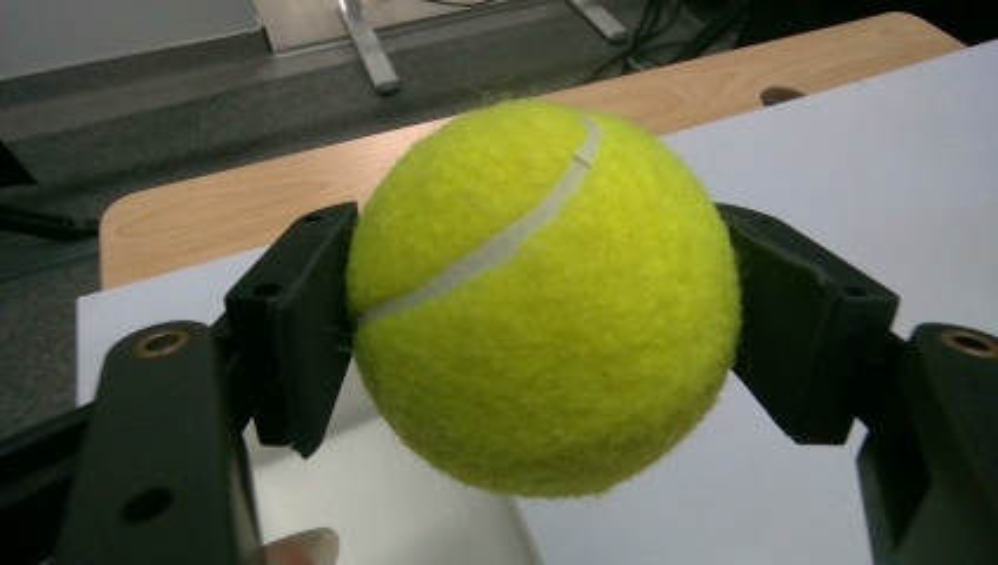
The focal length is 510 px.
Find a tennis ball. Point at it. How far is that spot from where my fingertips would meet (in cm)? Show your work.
Where the fingertips would meet: at (521, 260), depth ≈ 10.8 cm
Tennis ball: at (542, 276), depth ≈ 7.3 cm
Forward = object depth − fingertip depth = 7.3 − 10.8 = -3.5 cm
Right of the fingertips ≈ 0.1 cm
Down from the fingertips ≈ 0.4 cm
Straight-line distance = √(forward² + right² + down²) = √((-3.5)² + 0.1² + 0.4²) = 3.5 cm
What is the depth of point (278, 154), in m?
1.34
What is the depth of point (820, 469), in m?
0.25
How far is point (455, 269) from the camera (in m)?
0.08
